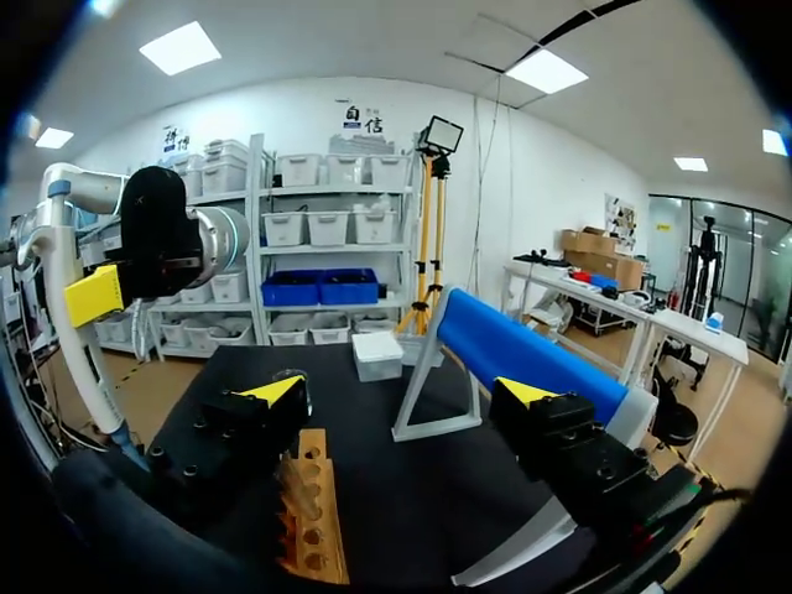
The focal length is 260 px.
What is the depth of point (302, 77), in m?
1.768
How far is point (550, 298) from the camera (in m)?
2.878
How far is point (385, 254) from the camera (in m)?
2.384
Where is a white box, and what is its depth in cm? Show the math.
Location: (378, 352)
Edges: (355, 359), (402, 353)
Span in pixels = sqrt((402 - 355)^2 + (359 - 353)^2) = 47 px
Real span ≈ 10.6 cm
Distance = focal length * real span / span in pixels = 260 * 10.6 / 47 = 58.6 cm
